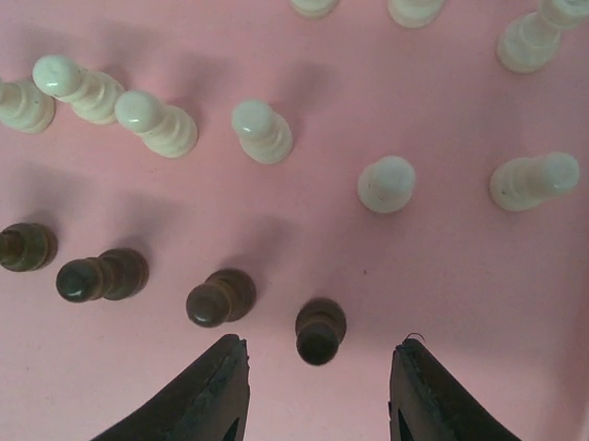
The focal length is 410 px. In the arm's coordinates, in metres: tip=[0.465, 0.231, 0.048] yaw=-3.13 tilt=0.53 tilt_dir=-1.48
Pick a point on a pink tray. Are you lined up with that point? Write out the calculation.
Pink tray: pixel (512, 296)
Spot straight below the gripper: (324, 354)
Gap right in the image ~ 0.056 m
Gap up in the image ~ 0.011 m
Image right, in the arm's axes = (cos(yaw), sin(yaw)) = (cos(-3.13), sin(-3.13)) = (-1.000, -0.012)
Image up, in the arm's axes = (-sin(yaw), cos(yaw)) = (0.012, -1.000)
Move = gap right * image right + gap up * image up = 0.056 * (-1.000, -0.012) + 0.011 * (0.012, -1.000) = (-0.056, -0.012) m
Goal = tip + move = (0.465, 0.231) + (-0.056, -0.012) = (0.409, 0.219) m
Length of the move = sqrt((-0.056)**2 + (-0.012)**2) = 0.057 m
Lined up (within 0.02 m)? 0.057 >= 0.02, so no
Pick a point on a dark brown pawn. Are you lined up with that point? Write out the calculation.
Dark brown pawn: pixel (218, 301)
Spot straight below the gripper: (324, 354)
Gap right in the image ~ -0.026 m
Gap up in the image ~ 0.012 m
Image right, in the arm's axes = (cos(yaw), sin(yaw)) = (cos(-3.13), sin(-3.13)) = (-1.000, -0.012)
Image up, in the arm's axes = (-sin(yaw), cos(yaw)) = (0.012, -1.000)
Move = gap right * image right + gap up * image up = -0.026 * (-1.000, -0.012) + 0.012 * (0.012, -1.000) = (0.026, -0.012) m
Goal = tip + move = (0.465, 0.231) + (0.026, -0.012) = (0.491, 0.219) m
Length of the move = sqrt(0.026**2 + (-0.012)**2) = 0.029 m
Lined up (within 0.02 m)? 0.029 >= 0.02, so no
